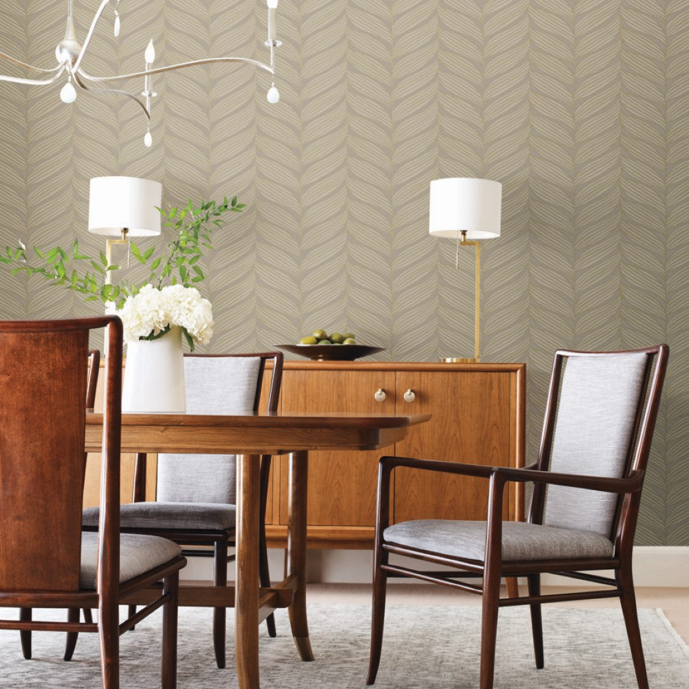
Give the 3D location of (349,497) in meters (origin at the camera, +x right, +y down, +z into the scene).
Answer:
(0.02, 0.62, 3.32)

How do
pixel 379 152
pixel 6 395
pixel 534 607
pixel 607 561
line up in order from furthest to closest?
pixel 379 152
pixel 534 607
pixel 607 561
pixel 6 395

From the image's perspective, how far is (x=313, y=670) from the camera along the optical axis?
231 centimetres

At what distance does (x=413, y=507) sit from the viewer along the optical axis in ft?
10.9

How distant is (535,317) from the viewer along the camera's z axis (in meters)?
3.79

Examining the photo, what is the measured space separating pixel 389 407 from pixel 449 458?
1.03 feet

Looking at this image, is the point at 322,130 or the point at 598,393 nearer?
the point at 598,393

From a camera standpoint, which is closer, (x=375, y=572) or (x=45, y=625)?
(x=45, y=625)

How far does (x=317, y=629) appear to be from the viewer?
110 inches

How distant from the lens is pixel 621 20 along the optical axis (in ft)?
12.7

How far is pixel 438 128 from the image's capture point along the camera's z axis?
12.8ft

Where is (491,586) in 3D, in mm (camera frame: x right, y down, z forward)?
(325, 536, 1811)

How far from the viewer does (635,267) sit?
3.79m

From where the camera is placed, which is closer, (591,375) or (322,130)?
(591,375)

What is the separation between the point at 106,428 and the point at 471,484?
205 cm

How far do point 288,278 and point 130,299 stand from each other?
184 centimetres

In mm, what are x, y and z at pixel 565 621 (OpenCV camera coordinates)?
(794, 996, 2941)

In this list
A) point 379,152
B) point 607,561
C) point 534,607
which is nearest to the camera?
point 607,561

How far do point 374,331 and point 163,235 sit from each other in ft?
3.65

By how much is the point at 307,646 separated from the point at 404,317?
5.95 feet

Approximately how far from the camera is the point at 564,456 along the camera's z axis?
7.48 ft

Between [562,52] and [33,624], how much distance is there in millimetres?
3446

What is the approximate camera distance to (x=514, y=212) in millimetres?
3838
